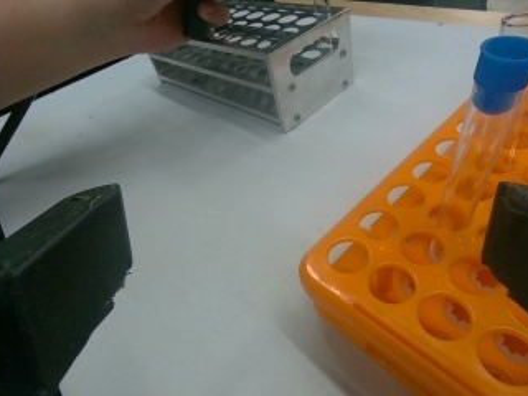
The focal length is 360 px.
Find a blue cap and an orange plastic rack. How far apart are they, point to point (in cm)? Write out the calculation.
Blue cap: pixel (510, 53), depth ≈ 10.7 cm
Orange plastic rack: pixel (419, 306), depth ≈ 13.6 cm
Gap across the image ≈ 8.6 cm
Depth gap = 13.6 − 10.7 = 2.9 cm
Total distance = √(gap across the image² + depth gap²) = √(8.6² + 2.9²) = 9.1 cm
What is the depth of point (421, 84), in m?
0.339
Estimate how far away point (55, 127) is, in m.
0.443
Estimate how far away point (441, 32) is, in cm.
40.9
